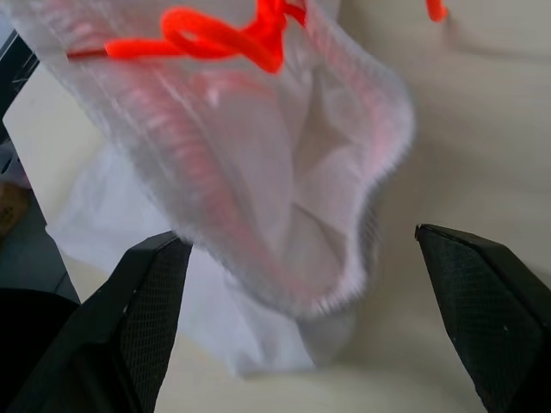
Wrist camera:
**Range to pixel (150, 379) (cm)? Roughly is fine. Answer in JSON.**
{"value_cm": 7}

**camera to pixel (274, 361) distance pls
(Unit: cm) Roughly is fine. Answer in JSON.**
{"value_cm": 13}

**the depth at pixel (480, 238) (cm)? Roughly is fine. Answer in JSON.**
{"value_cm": 8}

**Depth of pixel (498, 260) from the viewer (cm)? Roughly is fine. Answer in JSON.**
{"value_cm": 7}

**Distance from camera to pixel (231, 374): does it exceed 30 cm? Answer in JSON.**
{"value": false}

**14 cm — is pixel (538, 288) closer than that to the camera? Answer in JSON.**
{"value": true}

